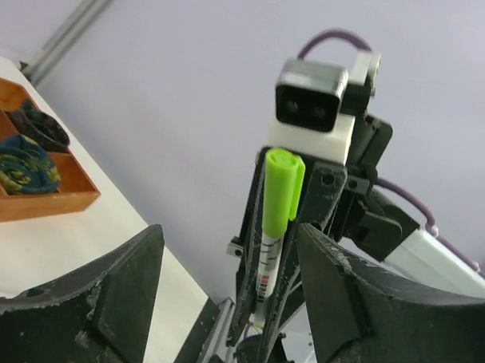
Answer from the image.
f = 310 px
Query: What is the separation between the fingertips and the brown tray seen at (82, 193) (meters)? Round it. Leave out the unit.
Result: 0.42
Query: gripper to the green cap seen at (285, 167): go left or go right?
Result: right
